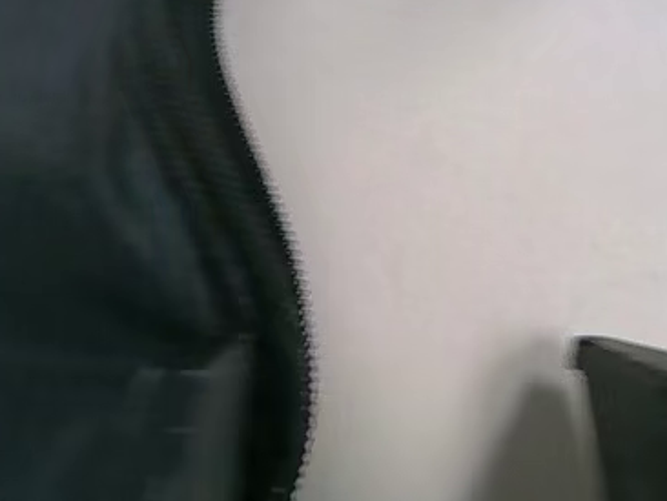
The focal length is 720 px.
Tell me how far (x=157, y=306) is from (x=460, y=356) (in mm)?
49

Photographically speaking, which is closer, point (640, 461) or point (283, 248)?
point (640, 461)

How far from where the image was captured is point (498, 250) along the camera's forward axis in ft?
0.414

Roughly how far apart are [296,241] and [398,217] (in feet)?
0.063

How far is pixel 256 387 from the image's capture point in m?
0.112

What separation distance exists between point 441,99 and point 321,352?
0.061m

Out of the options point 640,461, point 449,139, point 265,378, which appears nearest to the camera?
point 640,461

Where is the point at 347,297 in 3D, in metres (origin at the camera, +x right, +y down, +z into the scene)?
(0.002, 0.008, 0.120)

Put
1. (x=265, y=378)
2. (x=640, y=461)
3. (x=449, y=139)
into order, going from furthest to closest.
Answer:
1. (x=449, y=139)
2. (x=265, y=378)
3. (x=640, y=461)

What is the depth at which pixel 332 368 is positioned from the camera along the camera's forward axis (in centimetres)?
11.3

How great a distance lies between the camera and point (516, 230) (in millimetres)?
129

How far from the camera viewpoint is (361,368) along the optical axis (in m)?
0.113

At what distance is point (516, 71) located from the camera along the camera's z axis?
0.151m

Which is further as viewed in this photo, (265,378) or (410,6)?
(410,6)

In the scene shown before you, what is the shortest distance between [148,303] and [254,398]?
0.023 m

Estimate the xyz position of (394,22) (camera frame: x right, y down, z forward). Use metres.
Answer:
(0.013, -0.049, 0.160)

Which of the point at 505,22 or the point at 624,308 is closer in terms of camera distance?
the point at 624,308

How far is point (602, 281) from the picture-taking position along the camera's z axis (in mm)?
122

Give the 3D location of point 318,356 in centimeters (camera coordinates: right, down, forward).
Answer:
(-0.3, 1.7, 11.4)

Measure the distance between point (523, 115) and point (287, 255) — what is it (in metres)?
0.058

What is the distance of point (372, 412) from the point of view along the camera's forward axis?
0.360 ft

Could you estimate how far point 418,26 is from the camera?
15.9 centimetres

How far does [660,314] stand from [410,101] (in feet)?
0.206
